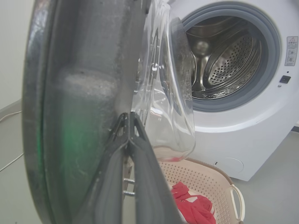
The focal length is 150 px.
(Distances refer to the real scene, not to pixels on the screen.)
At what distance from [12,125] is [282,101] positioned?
50.43 inches

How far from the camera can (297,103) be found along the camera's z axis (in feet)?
1.63

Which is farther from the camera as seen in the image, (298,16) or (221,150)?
(221,150)

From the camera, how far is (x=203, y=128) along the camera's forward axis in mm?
623

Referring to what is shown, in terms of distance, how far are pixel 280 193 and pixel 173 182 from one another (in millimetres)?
498

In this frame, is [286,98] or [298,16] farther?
[286,98]

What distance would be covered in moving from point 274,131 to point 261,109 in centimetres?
9.5

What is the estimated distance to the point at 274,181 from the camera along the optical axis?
0.77 metres

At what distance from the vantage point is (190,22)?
1.497 ft

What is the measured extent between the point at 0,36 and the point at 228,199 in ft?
4.01

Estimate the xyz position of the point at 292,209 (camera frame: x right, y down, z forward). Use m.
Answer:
(0.592, 0.406, 0.665)

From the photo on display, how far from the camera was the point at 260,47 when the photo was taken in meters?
0.47

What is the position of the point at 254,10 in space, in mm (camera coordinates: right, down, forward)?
(279, -268, 413)

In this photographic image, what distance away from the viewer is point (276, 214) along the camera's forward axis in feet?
2.10

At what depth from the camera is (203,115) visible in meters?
0.60

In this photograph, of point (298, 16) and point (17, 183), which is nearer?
point (298, 16)

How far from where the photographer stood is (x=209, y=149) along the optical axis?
656mm
